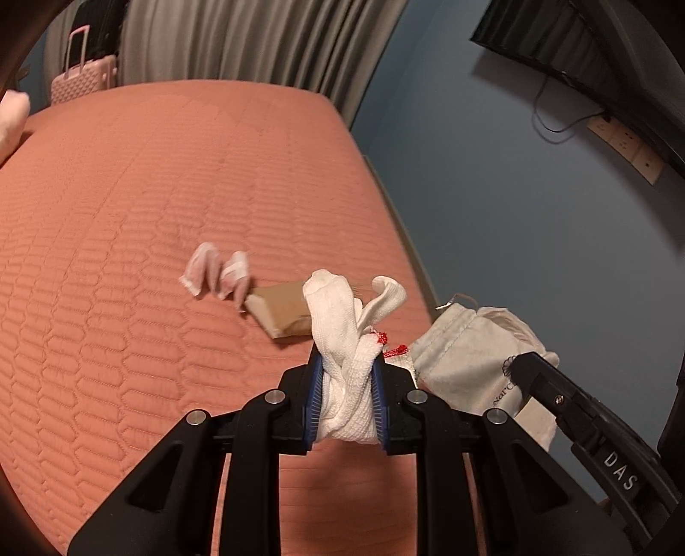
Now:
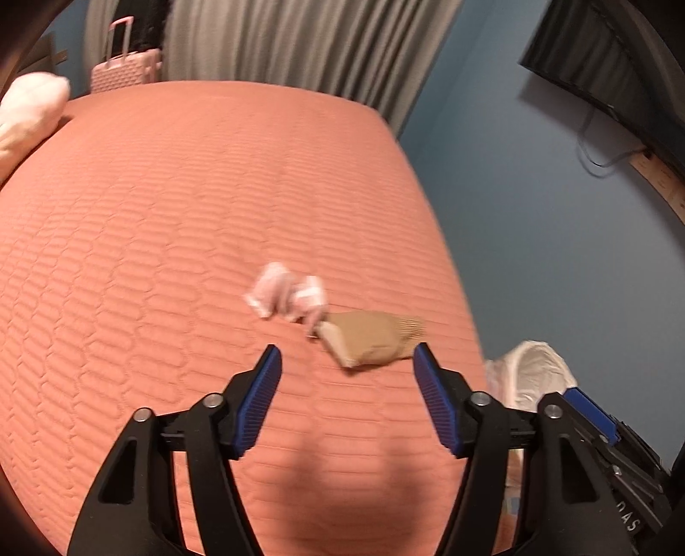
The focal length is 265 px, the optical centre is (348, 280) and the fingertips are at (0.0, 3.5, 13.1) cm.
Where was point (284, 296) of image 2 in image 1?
[213, 273]
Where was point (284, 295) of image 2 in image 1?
[212, 273]
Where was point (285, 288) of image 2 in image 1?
[212, 266]
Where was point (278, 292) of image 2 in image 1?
[205, 270]
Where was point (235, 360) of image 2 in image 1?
[171, 339]
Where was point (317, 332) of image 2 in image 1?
[245, 306]
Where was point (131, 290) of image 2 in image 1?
[81, 285]
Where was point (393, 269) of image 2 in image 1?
[329, 243]
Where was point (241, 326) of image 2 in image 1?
[176, 307]
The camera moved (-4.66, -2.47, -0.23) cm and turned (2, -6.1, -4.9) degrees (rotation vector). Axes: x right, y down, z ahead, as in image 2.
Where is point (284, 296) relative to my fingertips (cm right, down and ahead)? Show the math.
Same point in image 1: (213, 273)
Lens distortion: too large to triangulate
Depth by eye ≈ 26.6 cm
Right of the camera = (x − centre x) × depth ÷ focal length = (284 − 348) × 26.6 ÷ 265 = -6.4 cm
Down from the camera = (y − centre y) × depth ÷ focal length = (296 − 280) × 26.6 ÷ 265 = 1.6 cm
Offset = (right, down, depth) − fingertips = (-6.4, 1.6, 26.6) − (0.0, 3.5, 13.1) = (-6.4, -1.9, 13.5) cm
Between the fingers? no
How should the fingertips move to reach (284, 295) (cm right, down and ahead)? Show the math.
Same point in image 1: (212, 273)
Lens distortion: too large to triangulate
Depth by eye ≈ 26.6 cm
Right of the camera = (x − centre x) × depth ÷ focal length = (284 − 348) × 26.6 ÷ 265 = -6.4 cm
Down from the camera = (y − centre y) × depth ÷ focal length = (295 − 280) × 26.6 ÷ 265 = 1.5 cm
Offset = (right, down, depth) − fingertips = (-6.4, 1.5, 26.6) − (0.0, 3.5, 13.1) = (-6.4, -2.0, 13.5) cm
Between the fingers? no
